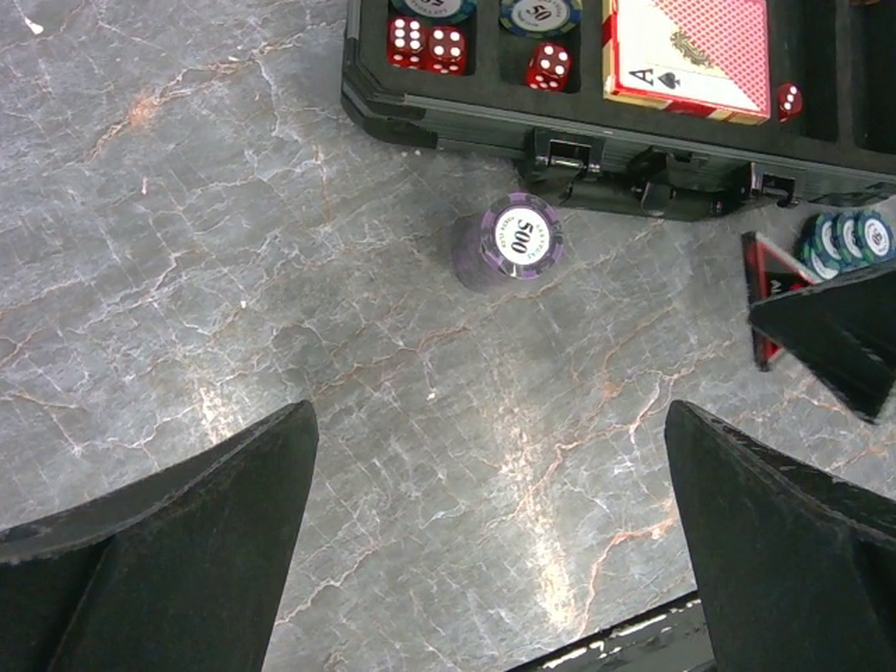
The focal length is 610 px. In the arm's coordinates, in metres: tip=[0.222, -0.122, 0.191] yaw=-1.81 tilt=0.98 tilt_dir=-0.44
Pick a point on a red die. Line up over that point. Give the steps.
Red die: pixel (548, 70)
Where the gripper would land: (399, 396)
Offset right in the picture ≈ 0.062 m
Offset up in the picture ≈ 0.155 m
Picture right, in the arm's axes = (cos(yaw), sin(yaw)) = (cos(-1.81), sin(-1.81)) = (-0.237, -0.972)
Picture up, in the arm's axes = (-sin(yaw), cos(yaw)) = (0.972, -0.237)
Move = offset right * picture right + offset up * picture up = 0.062 * (-0.237, -0.972) + 0.155 * (0.972, -0.237) = (0.136, -0.097) m
New position = tip + move = (0.222, -0.122) + (0.136, -0.097) = (0.358, -0.219) m
Length of the move = sqrt(0.136^2 + (-0.097)^2) = 0.167 m
Lined up already (within 0.02 m)? 0.167 >= 0.02, so no
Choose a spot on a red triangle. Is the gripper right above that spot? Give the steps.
Red triangle: pixel (774, 272)
Where the gripper would land: (399, 396)
Offset right in the picture ≈ 0.230 m
Offset up in the picture ≈ 0.073 m
Picture right, in the arm's axes = (cos(yaw), sin(yaw)) = (cos(-1.81), sin(-1.81)) = (-0.237, -0.972)
Picture up, in the arm's axes = (-sin(yaw), cos(yaw)) = (0.972, -0.237)
Move = offset right * picture right + offset up * picture up = 0.230 * (-0.237, -0.972) + 0.073 * (0.972, -0.237) = (0.016, -0.241) m
New position = tip + move = (0.222, -0.122) + (0.016, -0.241) = (0.238, -0.363) m
Length of the move = sqrt(0.016^2 + (-0.241)^2) = 0.242 m
Lined up (within 0.02 m)? 0.242 >= 0.02, so no
